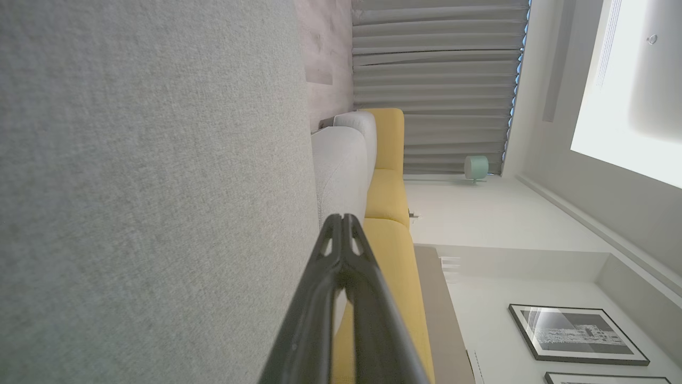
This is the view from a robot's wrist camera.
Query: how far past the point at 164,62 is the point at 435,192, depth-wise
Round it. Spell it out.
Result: Two hundred ninety-three centimetres.
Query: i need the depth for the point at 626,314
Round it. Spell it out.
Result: One hundred sixty-two centimetres.
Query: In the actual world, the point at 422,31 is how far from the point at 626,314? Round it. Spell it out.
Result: Three hundred twenty-nine centimetres.
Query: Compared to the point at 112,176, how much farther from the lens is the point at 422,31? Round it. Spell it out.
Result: Two hundred ninety-six centimetres.
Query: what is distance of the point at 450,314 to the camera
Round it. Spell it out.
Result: One hundred thirty-seven centimetres.
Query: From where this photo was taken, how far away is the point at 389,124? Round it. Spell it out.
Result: Two hundred ninety-one centimetres.
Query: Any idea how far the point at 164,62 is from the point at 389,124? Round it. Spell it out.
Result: Two hundred ninety-seven centimetres.
